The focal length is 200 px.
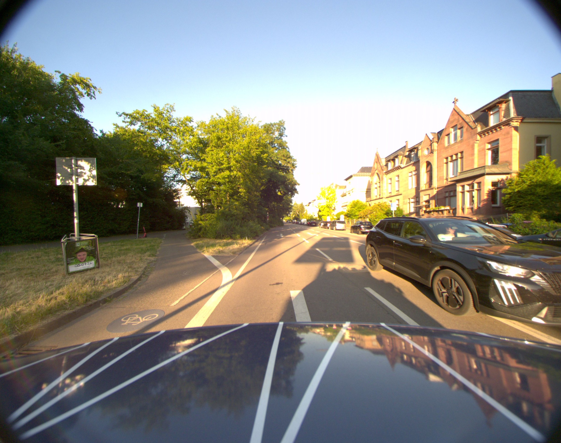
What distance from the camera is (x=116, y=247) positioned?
11.3m

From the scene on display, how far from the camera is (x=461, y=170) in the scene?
21.9m

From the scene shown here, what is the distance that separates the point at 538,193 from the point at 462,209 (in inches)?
240

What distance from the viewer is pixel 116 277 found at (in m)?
5.57

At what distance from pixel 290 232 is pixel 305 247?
1448 centimetres

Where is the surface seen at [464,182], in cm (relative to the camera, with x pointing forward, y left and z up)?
(1931, -1795, 400)

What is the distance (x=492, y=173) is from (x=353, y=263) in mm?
19142

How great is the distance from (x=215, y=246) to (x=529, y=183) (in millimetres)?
22214

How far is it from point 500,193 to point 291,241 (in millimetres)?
19307

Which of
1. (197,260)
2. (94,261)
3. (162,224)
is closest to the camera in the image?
(94,261)

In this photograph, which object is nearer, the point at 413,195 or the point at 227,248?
the point at 227,248

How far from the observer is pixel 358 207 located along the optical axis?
3823cm

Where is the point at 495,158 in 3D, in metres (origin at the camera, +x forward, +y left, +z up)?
(19.91, -21.64, 6.57)

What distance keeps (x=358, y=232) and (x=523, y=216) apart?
1169 centimetres

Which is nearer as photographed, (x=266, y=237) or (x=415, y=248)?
(x=415, y=248)

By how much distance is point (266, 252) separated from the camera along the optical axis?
33.8ft

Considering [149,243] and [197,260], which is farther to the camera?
[149,243]

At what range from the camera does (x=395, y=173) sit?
34.6 m

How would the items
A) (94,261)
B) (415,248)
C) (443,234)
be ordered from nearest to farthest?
1. (415,248)
2. (443,234)
3. (94,261)

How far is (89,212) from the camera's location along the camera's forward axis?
16.3m

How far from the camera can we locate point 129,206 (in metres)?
20.5

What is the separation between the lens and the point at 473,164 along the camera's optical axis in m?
20.3

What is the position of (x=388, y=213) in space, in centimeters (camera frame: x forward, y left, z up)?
(3059, -1666, 162)
